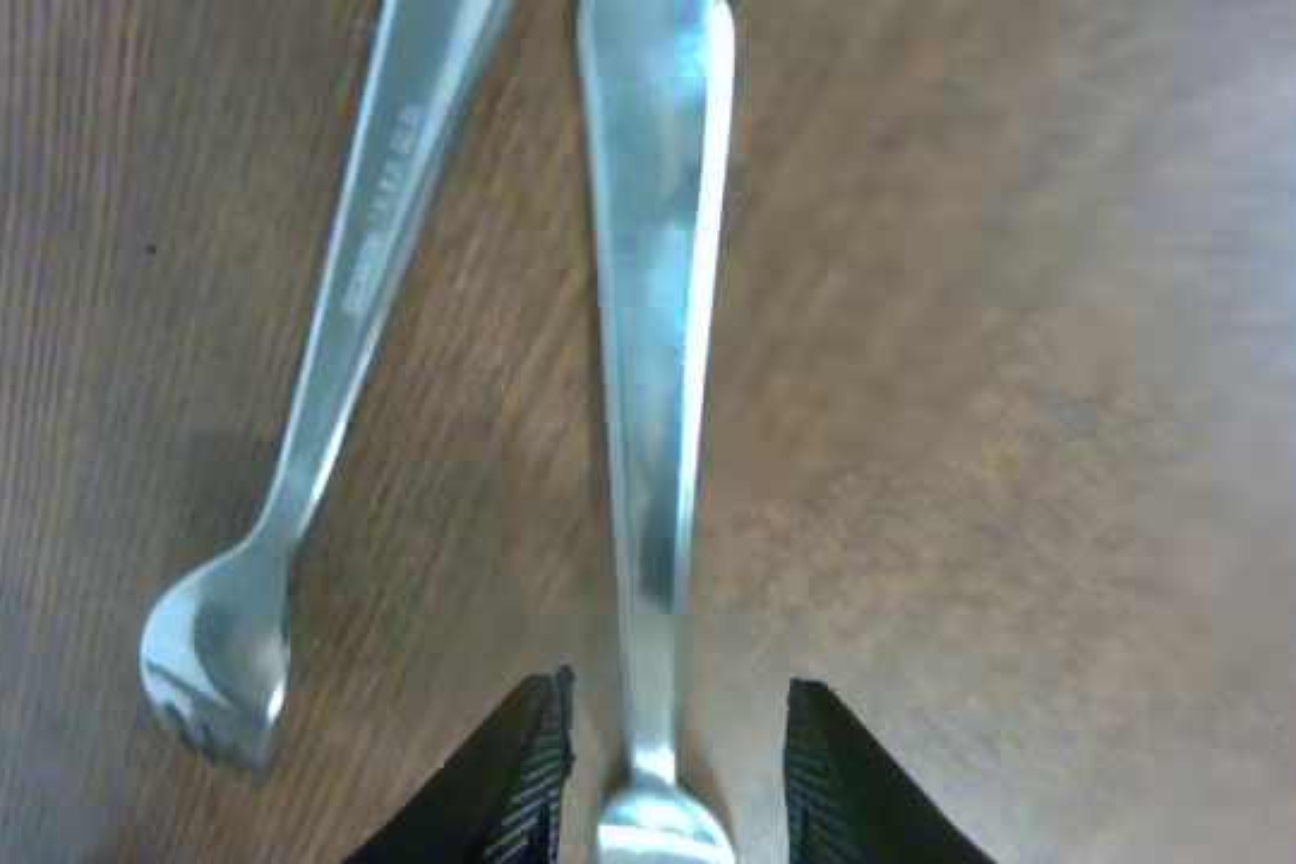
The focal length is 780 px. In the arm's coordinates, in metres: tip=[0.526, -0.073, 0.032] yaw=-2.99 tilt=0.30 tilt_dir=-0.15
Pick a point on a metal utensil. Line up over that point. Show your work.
Metal utensil: at (219, 634)
Spot straight below the gripper: (724, 586)
Error right in the image ~ -0.089 m
Error up in the image ~ -0.017 m
Image right, in the arm's axes = (cos(yaw), sin(yaw)) = (cos(-2.99), sin(-2.99)) = (-0.989, -0.151)
Image up, in the arm's axes = (-sin(yaw), cos(yaw)) = (0.151, -0.989)
Move = error right * image right + error up * image up = -0.089 * (-0.989, -0.151) + (-0.017) * (0.151, -0.989) = (0.085, 0.030) m
Goal = tip + move = (0.526, -0.073) + (0.085, 0.030) = (0.611, -0.043) m
Length of the move = sqrt(0.085**2 + 0.030**2) = 0.090 m
Already lined up (within 0.02 m)? 0.090 >= 0.02, so no
